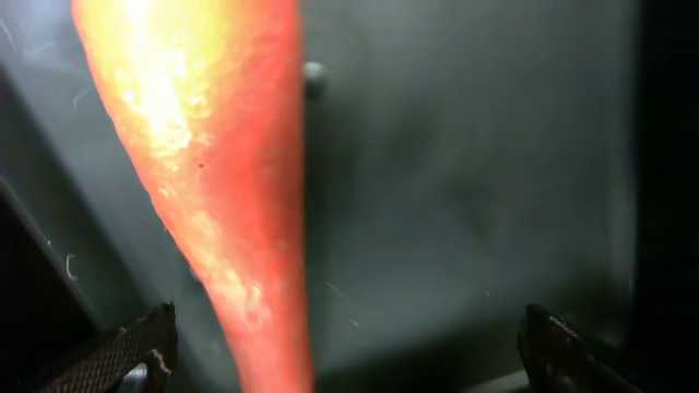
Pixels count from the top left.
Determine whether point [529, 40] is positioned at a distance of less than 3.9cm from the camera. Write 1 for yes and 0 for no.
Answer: 0
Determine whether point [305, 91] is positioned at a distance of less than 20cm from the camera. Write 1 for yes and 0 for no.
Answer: 1
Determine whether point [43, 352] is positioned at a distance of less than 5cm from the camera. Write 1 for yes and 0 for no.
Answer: 0
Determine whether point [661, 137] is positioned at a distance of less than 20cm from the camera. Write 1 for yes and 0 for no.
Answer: 1
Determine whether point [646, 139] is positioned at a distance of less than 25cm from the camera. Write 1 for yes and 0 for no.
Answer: 1
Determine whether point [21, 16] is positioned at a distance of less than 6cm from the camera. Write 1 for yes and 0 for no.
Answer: 0
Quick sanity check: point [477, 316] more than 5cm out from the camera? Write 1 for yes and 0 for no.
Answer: 1
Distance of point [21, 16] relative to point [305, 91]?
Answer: Approximately 6.4cm
